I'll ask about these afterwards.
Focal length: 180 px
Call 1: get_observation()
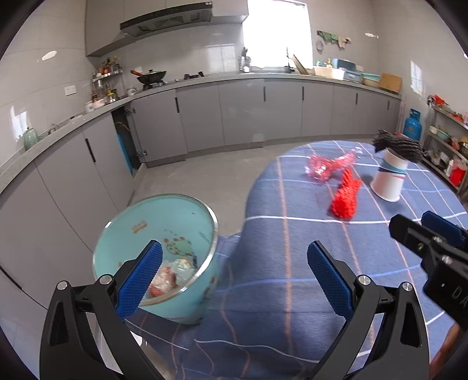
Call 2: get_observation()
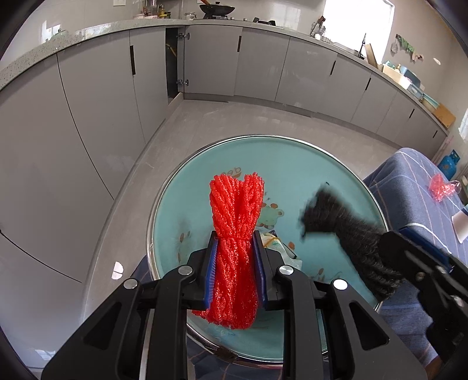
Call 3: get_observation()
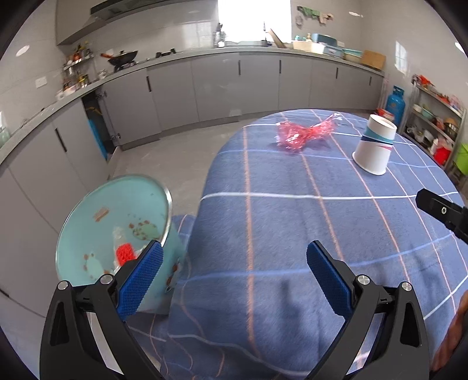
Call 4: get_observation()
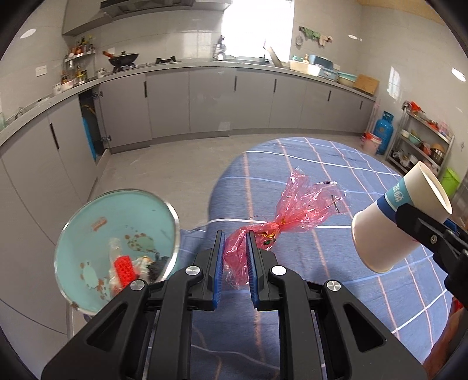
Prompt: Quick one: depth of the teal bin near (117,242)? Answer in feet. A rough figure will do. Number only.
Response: 1

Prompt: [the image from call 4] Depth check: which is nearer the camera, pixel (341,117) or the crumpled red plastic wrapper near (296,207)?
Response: crumpled red plastic wrapper near (296,207)

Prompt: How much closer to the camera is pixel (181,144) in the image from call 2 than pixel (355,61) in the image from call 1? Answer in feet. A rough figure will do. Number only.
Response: 2

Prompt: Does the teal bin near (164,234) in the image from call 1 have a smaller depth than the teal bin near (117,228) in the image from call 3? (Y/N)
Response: N

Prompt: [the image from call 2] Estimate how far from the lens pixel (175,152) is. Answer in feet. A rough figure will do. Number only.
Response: 3

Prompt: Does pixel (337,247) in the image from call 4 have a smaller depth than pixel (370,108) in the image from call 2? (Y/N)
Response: Y

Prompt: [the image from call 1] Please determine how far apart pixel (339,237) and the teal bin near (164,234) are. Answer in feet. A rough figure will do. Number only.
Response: 1

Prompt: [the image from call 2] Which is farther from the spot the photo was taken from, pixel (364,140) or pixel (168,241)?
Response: pixel (364,140)

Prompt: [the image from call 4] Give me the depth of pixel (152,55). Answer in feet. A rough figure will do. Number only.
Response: 5

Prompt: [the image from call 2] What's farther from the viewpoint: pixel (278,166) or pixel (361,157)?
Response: pixel (361,157)

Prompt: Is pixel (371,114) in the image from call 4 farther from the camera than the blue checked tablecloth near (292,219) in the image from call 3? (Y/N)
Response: Y

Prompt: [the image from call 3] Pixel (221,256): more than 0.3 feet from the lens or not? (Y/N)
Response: Y

